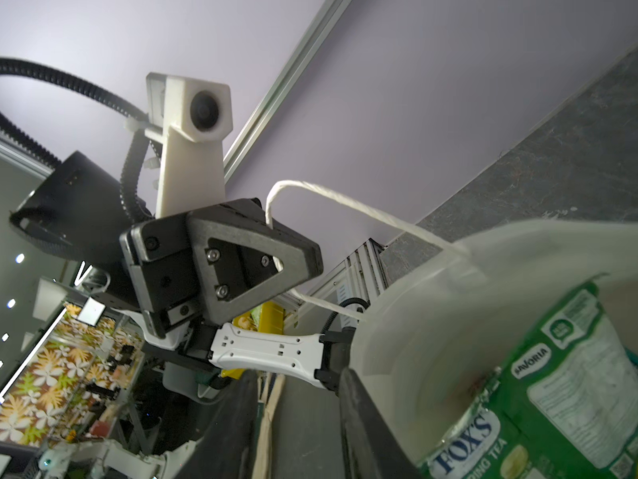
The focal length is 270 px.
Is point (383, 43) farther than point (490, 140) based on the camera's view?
No

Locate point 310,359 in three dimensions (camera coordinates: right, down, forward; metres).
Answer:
(-0.013, 0.162, 0.393)

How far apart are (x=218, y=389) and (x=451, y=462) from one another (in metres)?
1.294

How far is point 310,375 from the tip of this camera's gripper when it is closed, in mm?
318

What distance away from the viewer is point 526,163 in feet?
1.542

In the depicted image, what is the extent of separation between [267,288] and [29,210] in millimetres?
162

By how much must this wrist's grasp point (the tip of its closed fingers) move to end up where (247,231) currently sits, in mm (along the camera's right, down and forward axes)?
(-27, -52, 32)

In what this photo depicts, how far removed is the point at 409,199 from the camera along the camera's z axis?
0.598m

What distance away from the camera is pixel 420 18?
410 millimetres

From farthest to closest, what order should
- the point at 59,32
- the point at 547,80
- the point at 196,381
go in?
the point at 196,381, the point at 547,80, the point at 59,32

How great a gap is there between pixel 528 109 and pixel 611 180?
0.191 metres

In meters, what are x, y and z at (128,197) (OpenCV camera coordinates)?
(-0.108, -0.022, 0.143)

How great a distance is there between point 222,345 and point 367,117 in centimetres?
44.6

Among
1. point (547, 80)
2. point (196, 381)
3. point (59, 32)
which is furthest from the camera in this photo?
point (196, 381)

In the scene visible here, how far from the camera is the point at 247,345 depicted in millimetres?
422

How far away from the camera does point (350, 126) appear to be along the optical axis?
0.500 metres

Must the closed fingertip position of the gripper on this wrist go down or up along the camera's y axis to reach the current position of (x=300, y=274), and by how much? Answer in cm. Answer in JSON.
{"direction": "up", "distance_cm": 3.4}

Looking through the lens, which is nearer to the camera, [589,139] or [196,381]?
[589,139]

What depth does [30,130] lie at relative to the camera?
0.464 metres

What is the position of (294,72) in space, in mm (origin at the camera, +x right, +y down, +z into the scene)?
(-40, -248, 421)

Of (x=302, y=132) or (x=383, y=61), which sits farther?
(x=302, y=132)

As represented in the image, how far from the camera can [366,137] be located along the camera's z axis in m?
0.513

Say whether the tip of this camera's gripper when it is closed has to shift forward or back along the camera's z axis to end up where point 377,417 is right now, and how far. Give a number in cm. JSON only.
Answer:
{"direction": "back", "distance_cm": 2.3}

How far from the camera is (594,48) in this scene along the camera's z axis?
17.73 inches

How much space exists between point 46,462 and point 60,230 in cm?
81.8

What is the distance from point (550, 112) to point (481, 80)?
13.5 cm

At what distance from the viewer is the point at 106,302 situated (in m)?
0.200
